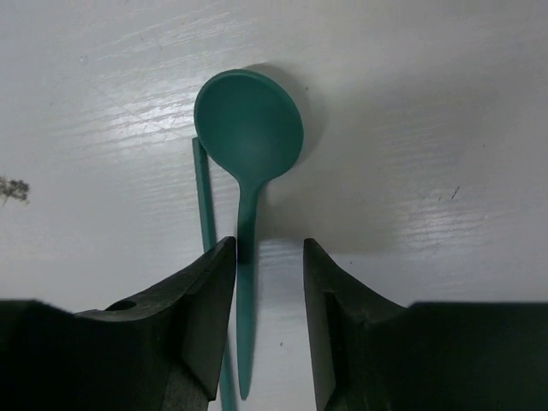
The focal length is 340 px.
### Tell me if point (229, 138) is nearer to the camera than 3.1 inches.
No

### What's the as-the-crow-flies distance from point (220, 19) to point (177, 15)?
Around 0.6 inches

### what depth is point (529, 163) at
Around 5.0 inches

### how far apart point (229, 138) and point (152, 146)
Around 1.5 inches

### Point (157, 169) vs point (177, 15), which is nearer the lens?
Point (177, 15)

